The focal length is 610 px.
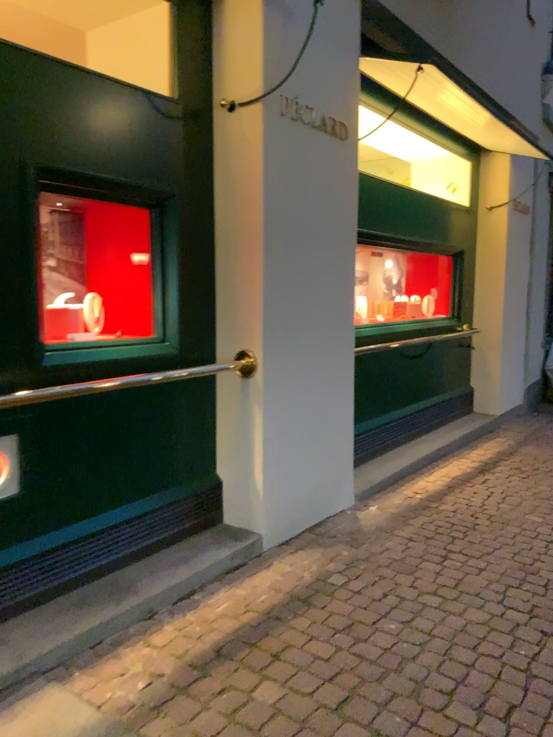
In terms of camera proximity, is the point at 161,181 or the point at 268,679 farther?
the point at 161,181

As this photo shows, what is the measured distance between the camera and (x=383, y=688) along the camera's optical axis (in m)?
2.12

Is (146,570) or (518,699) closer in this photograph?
(518,699)

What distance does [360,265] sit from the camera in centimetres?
469

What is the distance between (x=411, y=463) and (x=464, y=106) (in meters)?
2.69

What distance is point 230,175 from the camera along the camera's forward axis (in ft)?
10.2

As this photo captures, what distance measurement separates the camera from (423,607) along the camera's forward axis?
8.74 ft

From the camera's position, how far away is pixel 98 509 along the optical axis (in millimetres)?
2705

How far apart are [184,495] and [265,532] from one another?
484mm

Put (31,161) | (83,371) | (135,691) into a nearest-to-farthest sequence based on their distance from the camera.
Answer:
1. (135,691)
2. (31,161)
3. (83,371)

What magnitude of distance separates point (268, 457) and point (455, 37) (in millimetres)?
3717

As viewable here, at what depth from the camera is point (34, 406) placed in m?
2.40

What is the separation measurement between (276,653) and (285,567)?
28.9 inches

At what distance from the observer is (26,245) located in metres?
2.30

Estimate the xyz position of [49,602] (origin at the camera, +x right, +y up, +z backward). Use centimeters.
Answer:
(-89, -95, -240)

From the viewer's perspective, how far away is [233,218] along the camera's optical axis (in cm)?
312

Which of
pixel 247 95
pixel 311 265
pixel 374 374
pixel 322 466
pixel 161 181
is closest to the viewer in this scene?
pixel 161 181

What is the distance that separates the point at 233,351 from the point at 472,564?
164 cm

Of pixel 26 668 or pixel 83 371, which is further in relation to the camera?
pixel 83 371

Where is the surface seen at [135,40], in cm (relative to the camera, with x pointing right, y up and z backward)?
(-73, 167, -320)

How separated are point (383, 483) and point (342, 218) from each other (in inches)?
75.0

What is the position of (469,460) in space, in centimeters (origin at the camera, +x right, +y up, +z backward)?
(156, -81, -493)

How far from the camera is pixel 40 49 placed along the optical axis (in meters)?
3.60
